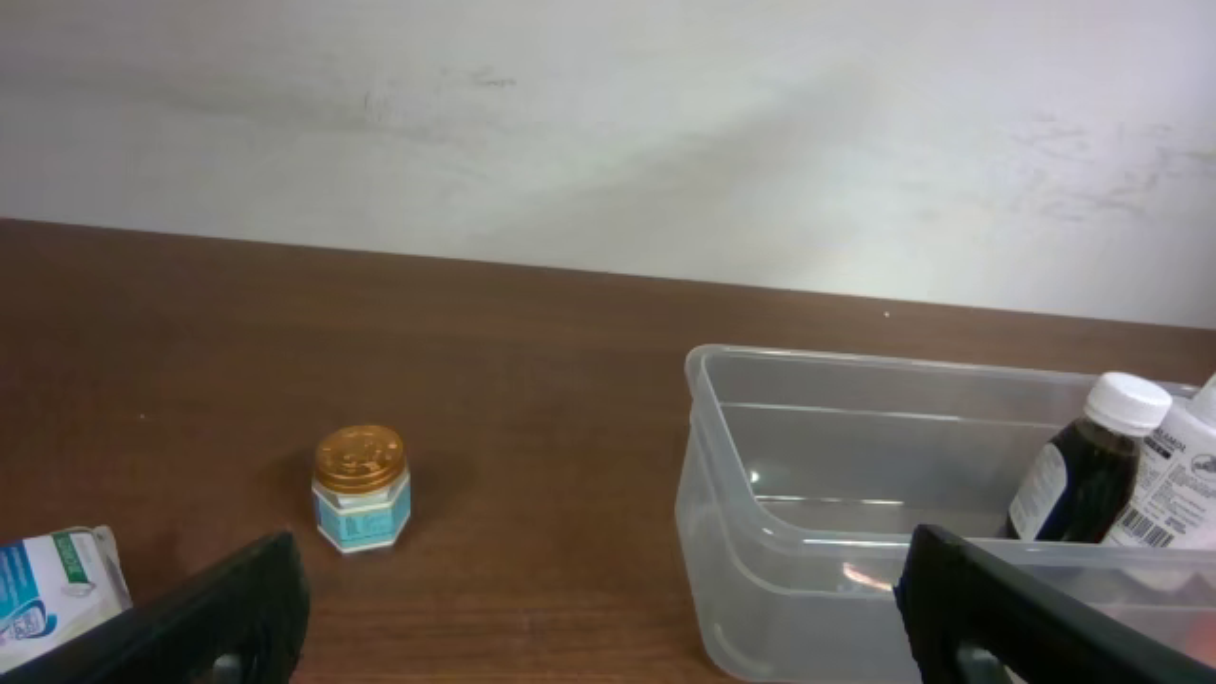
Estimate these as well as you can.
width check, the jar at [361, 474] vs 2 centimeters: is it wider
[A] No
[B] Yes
B
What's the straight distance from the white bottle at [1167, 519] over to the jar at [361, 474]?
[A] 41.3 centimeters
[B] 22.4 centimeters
A
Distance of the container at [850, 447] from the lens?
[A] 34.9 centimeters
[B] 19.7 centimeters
A
